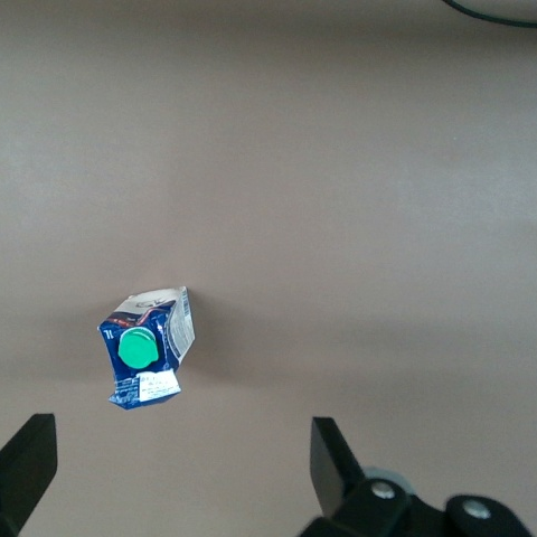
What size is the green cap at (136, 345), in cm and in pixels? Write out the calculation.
Real span ≈ 3.4 cm
Edge pixels: (132, 328), (141, 368)
Span in pixels = sqrt((141 - 132)^2 + (368 - 328)^2) = 41 px
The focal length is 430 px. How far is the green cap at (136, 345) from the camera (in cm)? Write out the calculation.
Depth = focal length * real span / span in pixels = 430 * 3.4 / 41 = 35.7 cm
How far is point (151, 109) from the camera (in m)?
0.53
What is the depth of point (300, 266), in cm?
54.7
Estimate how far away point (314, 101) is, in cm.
52.9
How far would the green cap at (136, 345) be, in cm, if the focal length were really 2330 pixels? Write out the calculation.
Depth = focal length * real span / span in pixels = 2330 * 3.4 / 41 = 193.2 cm
